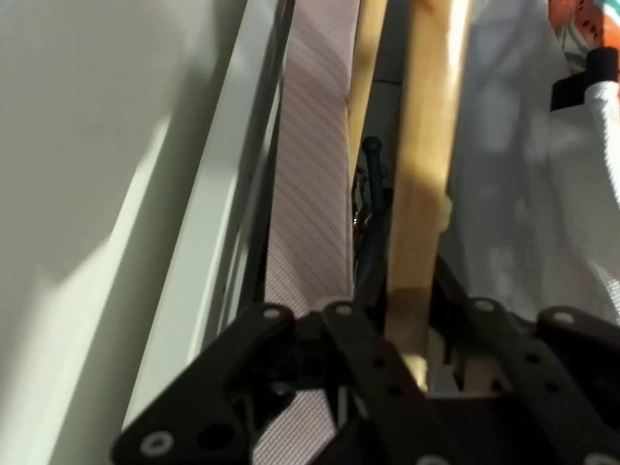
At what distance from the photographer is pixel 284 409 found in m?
0.120

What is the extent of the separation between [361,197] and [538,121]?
12.15 inches

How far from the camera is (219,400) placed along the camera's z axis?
92 millimetres

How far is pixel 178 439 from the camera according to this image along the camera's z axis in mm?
83

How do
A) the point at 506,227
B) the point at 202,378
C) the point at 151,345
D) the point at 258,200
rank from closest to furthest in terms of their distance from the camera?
1. the point at 202,378
2. the point at 151,345
3. the point at 258,200
4. the point at 506,227

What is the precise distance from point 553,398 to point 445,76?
7.5 centimetres

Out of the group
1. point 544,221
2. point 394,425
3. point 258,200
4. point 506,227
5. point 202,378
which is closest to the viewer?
point 394,425

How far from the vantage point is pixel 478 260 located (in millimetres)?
469

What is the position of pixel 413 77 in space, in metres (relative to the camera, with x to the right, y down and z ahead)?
(0.025, -0.038, 0.116)

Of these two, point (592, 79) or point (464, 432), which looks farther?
point (592, 79)

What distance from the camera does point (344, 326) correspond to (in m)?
0.118

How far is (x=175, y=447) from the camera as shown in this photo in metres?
0.082

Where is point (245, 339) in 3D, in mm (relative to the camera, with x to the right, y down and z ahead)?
(-15, 25, 112)

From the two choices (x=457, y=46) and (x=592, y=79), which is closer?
(x=457, y=46)

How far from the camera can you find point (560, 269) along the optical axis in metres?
0.362

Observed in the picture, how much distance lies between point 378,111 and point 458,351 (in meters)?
0.889

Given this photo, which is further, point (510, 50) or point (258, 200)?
point (510, 50)

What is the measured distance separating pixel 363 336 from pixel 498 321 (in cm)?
3.6

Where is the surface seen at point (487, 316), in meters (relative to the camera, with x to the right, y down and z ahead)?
(0.046, 0.022, 0.121)

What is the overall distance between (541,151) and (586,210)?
112 millimetres

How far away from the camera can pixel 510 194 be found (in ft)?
1.502

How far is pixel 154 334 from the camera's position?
0.578ft

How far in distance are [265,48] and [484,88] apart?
14.82 inches
